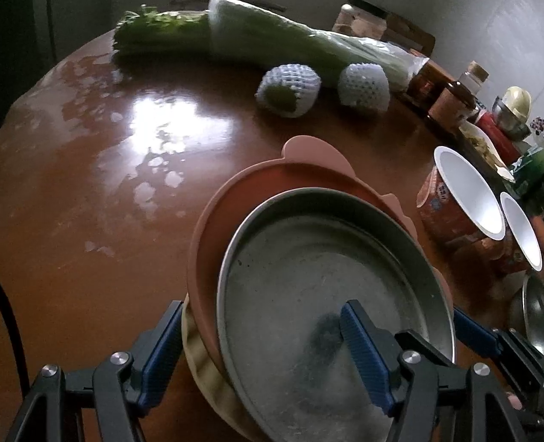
**Question:** Give the pixel coordinates of a round brown table. Answer "null" if you can't see it.
**Answer:** <54, 210>

**Question:** How far is the point at <150, 292> from where the picture was taken? Give it in m. Round it.
**Answer:** 0.13

**Question:** How far back from the lens is the point at <117, 127>? Give it in m. Round it.
**Answer:** 0.19

